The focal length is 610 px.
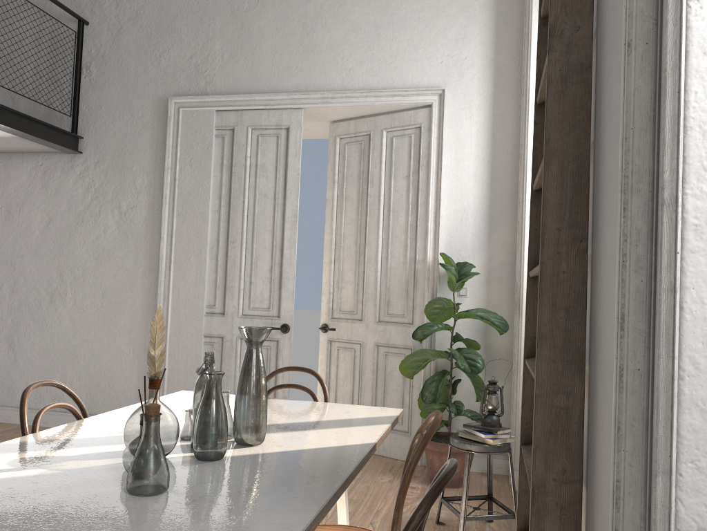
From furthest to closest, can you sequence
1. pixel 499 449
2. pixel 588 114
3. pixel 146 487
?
pixel 499 449 > pixel 146 487 > pixel 588 114

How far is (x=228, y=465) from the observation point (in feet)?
5.78

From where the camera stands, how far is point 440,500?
11.5 feet

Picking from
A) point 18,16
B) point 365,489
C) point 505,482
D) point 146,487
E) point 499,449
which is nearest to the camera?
point 146,487

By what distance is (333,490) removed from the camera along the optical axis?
1.58 meters

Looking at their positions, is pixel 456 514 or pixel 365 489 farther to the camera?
pixel 365 489

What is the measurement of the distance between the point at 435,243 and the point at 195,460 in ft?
10.7

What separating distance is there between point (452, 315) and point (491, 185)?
1.11 m

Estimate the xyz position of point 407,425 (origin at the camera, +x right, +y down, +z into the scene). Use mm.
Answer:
(428, 1220, 4834)

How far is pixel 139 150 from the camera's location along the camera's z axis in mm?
5394

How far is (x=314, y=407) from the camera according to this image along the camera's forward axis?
2717 millimetres

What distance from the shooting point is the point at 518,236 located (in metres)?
4.40

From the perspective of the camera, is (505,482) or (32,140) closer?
(505,482)

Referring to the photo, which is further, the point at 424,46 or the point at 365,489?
the point at 424,46

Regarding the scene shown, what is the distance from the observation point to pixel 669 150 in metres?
0.73

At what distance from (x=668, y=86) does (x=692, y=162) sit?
10 centimetres

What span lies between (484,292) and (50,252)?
3860 millimetres

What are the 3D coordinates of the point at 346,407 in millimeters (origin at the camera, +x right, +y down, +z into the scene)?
(-29, 614, 2750)

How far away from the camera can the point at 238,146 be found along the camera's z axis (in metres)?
5.21

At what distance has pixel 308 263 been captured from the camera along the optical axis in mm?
47243

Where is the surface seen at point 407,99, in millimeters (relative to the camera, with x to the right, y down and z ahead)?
(432, -1359, 4878)

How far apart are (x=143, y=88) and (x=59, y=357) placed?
2.50 m

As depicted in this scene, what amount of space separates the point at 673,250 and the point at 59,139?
5.52 metres
